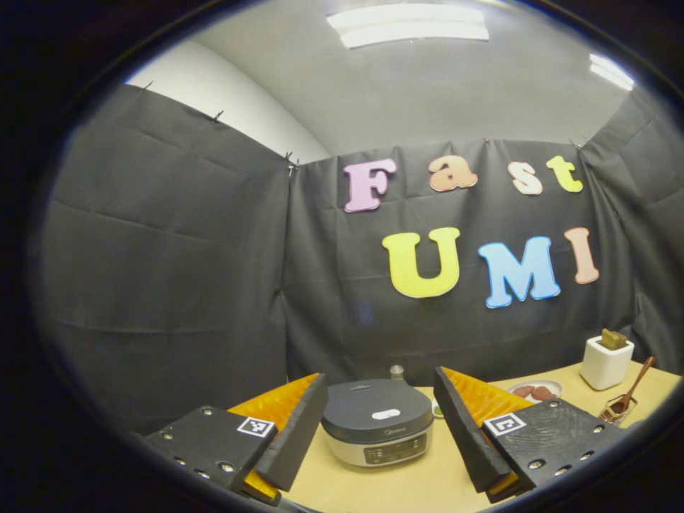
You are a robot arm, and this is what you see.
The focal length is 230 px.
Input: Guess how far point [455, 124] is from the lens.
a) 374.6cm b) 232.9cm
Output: b
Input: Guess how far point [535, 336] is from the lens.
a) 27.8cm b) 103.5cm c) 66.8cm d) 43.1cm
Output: c
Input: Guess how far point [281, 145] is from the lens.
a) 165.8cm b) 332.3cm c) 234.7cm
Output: c
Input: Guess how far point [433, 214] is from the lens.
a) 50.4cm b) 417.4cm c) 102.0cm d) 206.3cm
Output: c
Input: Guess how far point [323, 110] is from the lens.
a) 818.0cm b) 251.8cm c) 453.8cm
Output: b
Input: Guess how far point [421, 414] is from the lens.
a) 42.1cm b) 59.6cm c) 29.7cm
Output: c
